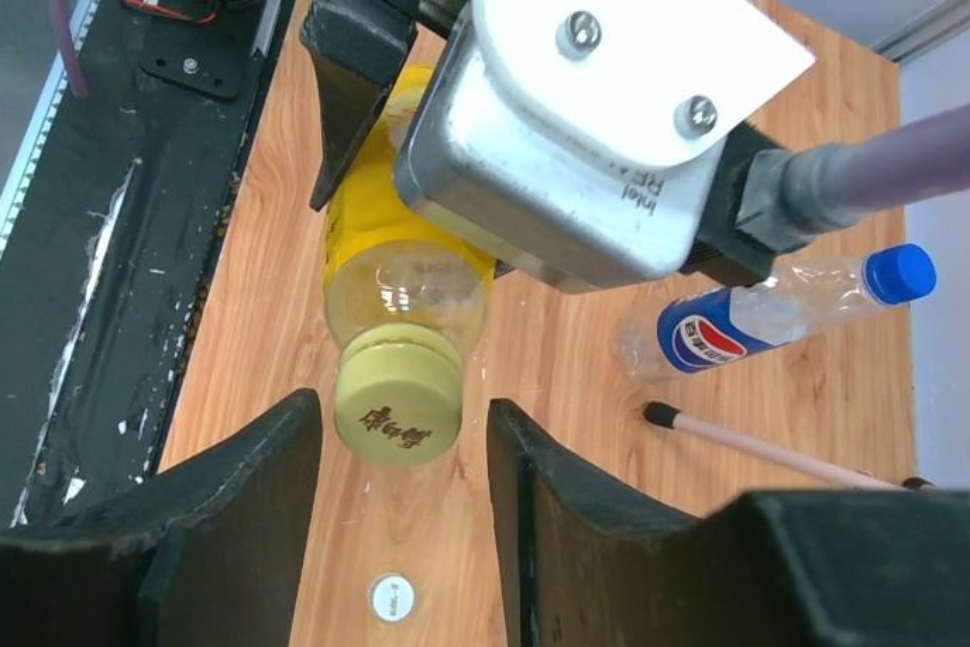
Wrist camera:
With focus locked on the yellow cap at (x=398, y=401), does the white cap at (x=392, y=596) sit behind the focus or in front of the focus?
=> behind the focus
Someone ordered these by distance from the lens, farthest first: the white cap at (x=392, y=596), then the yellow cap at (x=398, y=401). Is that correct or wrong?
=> correct
